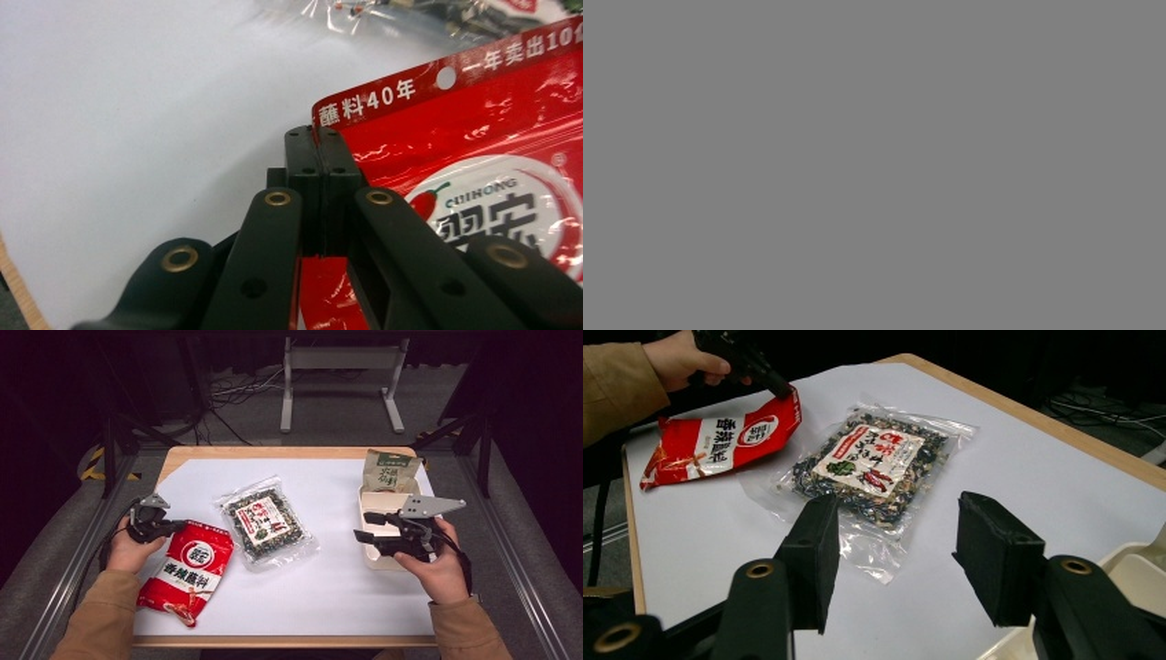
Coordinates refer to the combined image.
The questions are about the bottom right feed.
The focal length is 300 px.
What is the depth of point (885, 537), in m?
0.289
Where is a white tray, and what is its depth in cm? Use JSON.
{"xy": [1133, 564], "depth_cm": 20.7}
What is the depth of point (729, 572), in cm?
28.3
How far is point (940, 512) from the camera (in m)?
0.324
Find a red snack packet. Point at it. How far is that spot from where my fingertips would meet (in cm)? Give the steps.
Where the fingertips would meet: pixel (898, 512), depth ≈ 11.2 cm
Red snack packet: pixel (719, 439), depth ≈ 42.5 cm
Forward = object depth - fingertip depth = 42.5 - 11.2 = 31.3 cm
Right of the fingertips ≈ -22.9 cm
Down from the fingertips ≈ -8.6 cm
Straight-line distance = √(forward² + right² + down²) = √(31.3² + (-22.9)² + (-8.6)²) = 39.7 cm
